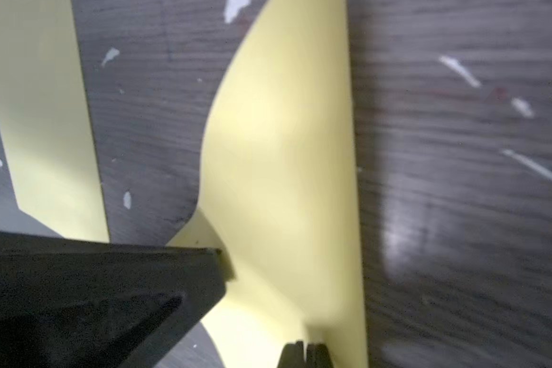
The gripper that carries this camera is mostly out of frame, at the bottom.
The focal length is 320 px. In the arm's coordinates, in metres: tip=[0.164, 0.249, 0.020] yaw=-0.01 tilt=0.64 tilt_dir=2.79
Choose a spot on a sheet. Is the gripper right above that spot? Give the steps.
Sheet: pixel (34, 88)
Going straight down, the gripper lands at: (332, 340)
Gap right in the picture ≈ -0.200 m
Gap up in the picture ≈ 0.072 m
Picture right, in the arm's axes = (cos(yaw), sin(yaw)) = (cos(-0.01), sin(-0.01)) = (1.000, -0.010)
Picture up, in the arm's axes = (-sin(yaw), cos(yaw)) = (0.010, 1.000)
Move = gap right · picture right + gap up · picture up = -0.200 · (1.000, -0.010) + 0.072 · (0.010, 1.000) = (-0.199, 0.074) m
Goal = tip + move = (0.164, 0.249) + (-0.199, 0.074) = (-0.035, 0.323) m
Length of the move = √((-0.199)² + 0.074²) = 0.212 m
Lined up (within 0.02 m)? 0.212 ≥ 0.02, so no
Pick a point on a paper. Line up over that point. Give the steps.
Paper: pixel (291, 137)
Going straight down, the gripper lands at: (332, 340)
Gap right in the picture ≈ -0.009 m
Gap up in the picture ≈ 0.061 m
Picture right, in the arm's axes = (cos(yaw), sin(yaw)) = (cos(-0.01), sin(-0.01)) = (1.000, -0.010)
Picture up, in the arm's axes = (-sin(yaw), cos(yaw)) = (0.010, 1.000)
Move = gap right · picture right + gap up · picture up = -0.009 · (1.000, -0.010) + 0.061 · (0.010, 1.000) = (-0.008, 0.061) m
Goal = tip + move = (0.164, 0.249) + (-0.008, 0.061) = (0.156, 0.310) m
Length of the move = √((-0.008)² + 0.061²) = 0.062 m
Lined up before the move (within 0.02 m)? 0.062 ≥ 0.02, so no
